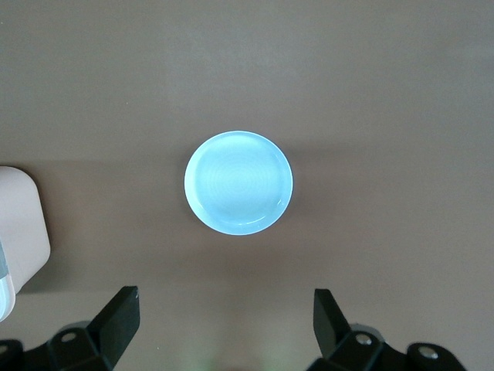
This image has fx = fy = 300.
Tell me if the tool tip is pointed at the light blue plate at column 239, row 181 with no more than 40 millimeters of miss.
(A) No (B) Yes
B

